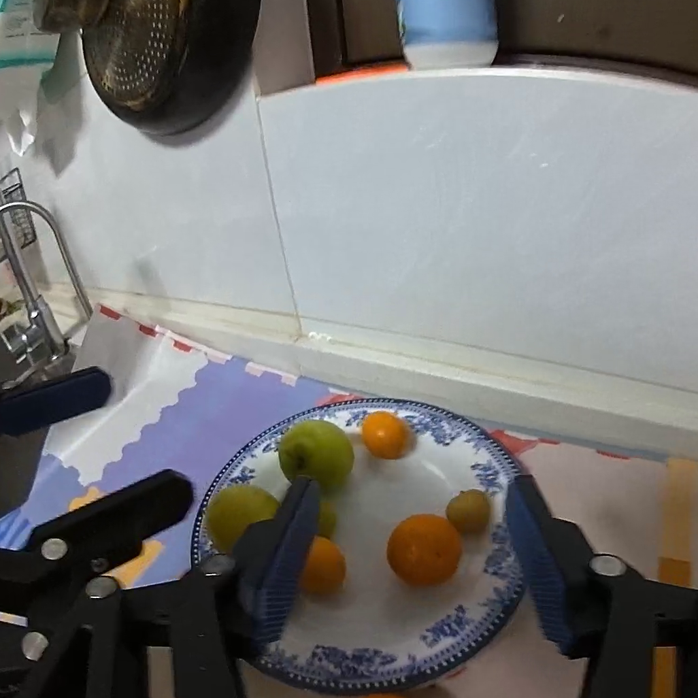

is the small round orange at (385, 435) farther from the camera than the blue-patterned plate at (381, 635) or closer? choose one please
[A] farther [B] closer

[A] farther

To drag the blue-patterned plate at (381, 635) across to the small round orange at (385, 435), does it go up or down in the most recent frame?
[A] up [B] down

[A] up

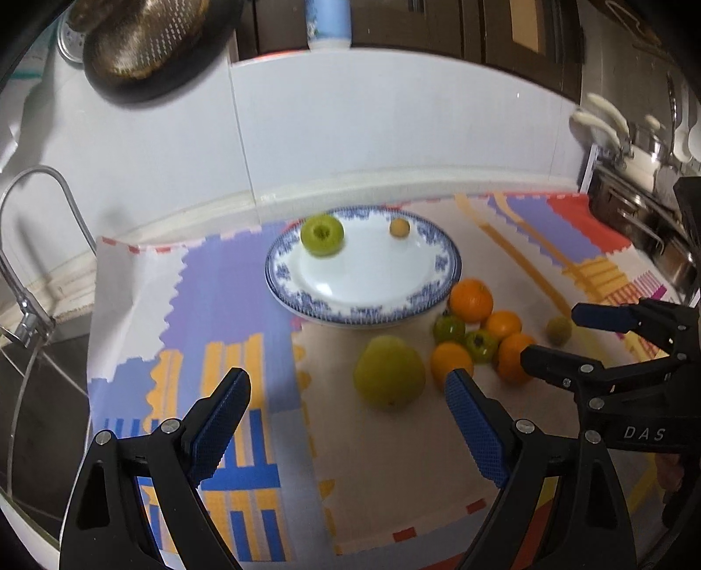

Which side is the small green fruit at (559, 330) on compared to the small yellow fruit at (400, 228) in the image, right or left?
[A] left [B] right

[B] right

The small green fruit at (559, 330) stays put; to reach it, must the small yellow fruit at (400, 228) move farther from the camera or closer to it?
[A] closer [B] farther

[A] closer

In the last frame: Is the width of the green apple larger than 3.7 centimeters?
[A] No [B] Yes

[B] Yes

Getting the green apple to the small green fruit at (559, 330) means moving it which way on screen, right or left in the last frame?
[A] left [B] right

[B] right

